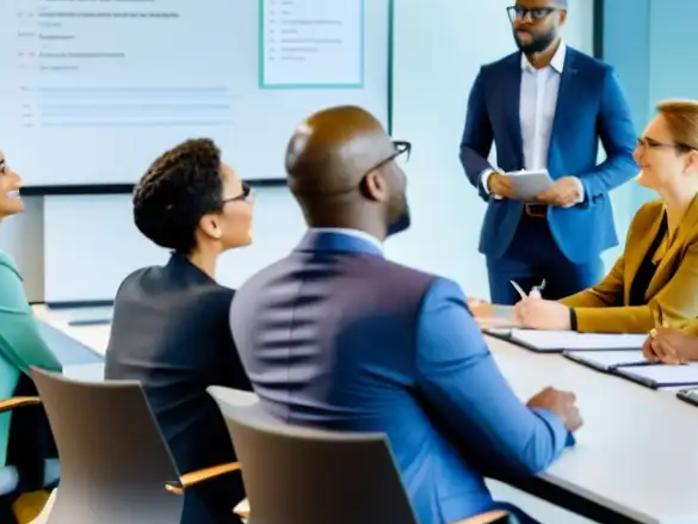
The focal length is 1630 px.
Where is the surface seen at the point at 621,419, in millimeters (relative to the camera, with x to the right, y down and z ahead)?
(530, 306, 3190)

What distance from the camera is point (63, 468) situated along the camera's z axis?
3382 mm

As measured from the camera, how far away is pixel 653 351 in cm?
383

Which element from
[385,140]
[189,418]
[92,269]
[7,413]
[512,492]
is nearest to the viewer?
[385,140]

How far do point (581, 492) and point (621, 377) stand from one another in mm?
1039

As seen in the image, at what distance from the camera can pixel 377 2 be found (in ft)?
25.6

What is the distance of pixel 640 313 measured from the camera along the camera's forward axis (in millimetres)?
4314

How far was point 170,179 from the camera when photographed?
352cm

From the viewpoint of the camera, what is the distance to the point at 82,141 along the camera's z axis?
24.6ft

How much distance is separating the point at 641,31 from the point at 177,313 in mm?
5107

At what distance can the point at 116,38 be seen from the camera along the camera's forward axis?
24.5 feet

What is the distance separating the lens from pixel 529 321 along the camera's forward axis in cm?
439

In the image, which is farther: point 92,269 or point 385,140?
point 92,269

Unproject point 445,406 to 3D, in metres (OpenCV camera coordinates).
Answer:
(0.16, 0.24, 2.68)

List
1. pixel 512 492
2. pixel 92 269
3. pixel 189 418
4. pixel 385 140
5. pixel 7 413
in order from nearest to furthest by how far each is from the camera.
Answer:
pixel 385 140 → pixel 189 418 → pixel 7 413 → pixel 512 492 → pixel 92 269

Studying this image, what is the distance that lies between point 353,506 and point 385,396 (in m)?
0.20

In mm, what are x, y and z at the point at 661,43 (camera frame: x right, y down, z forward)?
(1506, -1051, 7830)

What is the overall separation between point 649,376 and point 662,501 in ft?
3.42

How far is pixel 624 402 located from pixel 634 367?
1.27 ft

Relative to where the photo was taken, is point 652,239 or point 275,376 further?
point 652,239

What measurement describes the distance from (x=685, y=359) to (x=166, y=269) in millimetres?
1235

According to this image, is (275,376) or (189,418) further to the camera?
(189,418)

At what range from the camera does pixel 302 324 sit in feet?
8.99
